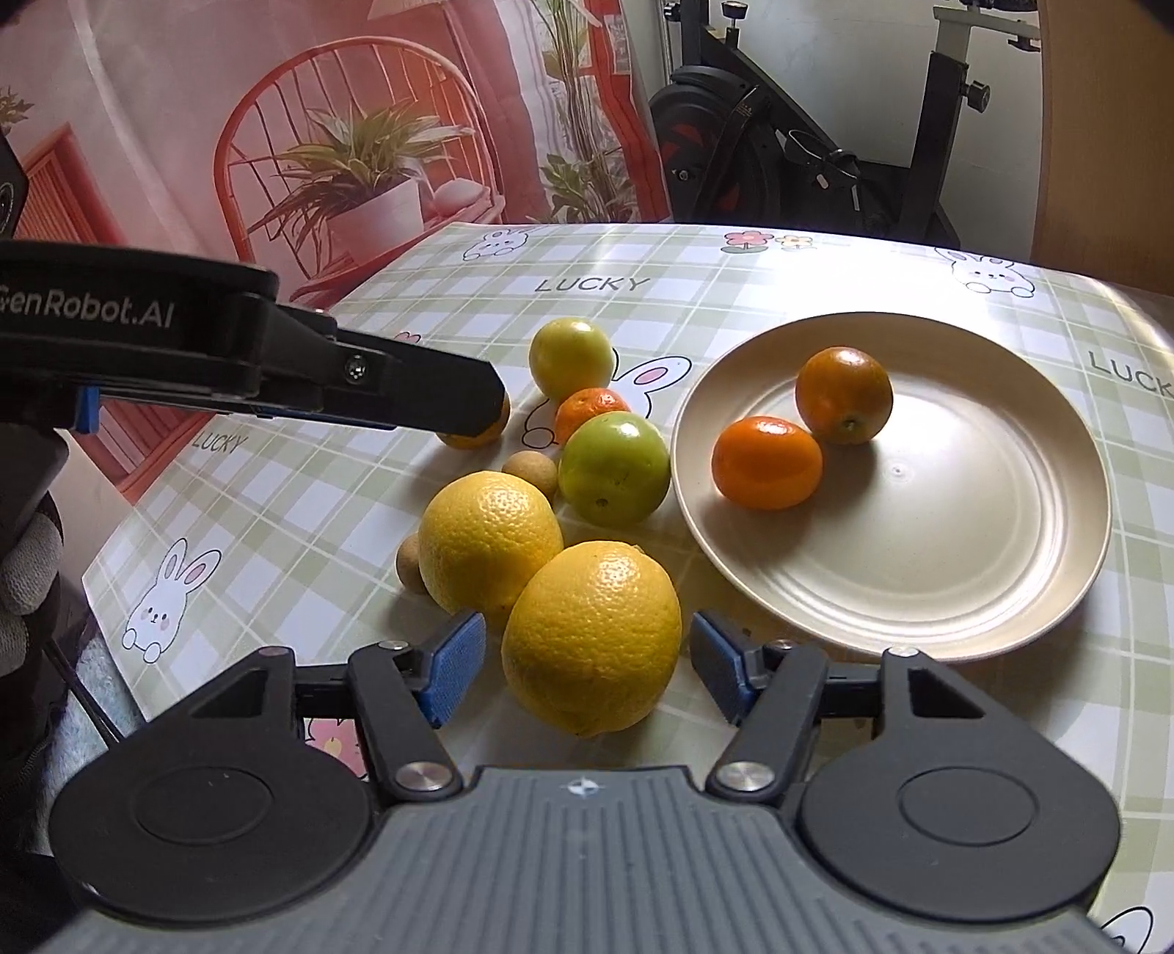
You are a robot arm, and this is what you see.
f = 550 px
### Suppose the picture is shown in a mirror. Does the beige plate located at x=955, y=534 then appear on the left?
Yes

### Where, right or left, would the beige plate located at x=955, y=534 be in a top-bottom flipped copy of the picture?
Right

